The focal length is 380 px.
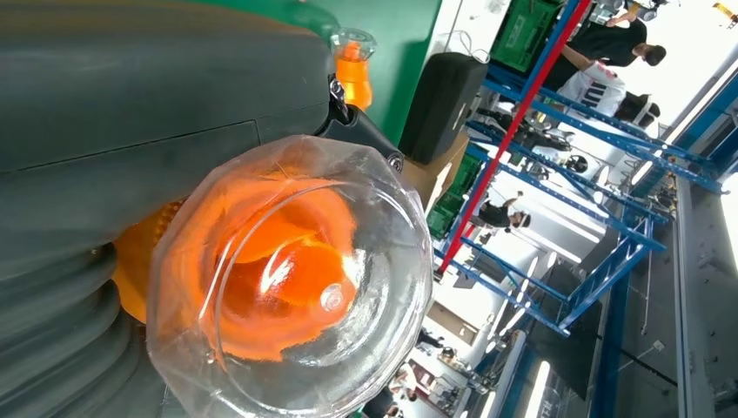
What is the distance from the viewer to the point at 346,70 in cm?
47.4

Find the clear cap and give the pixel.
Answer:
(291,279)
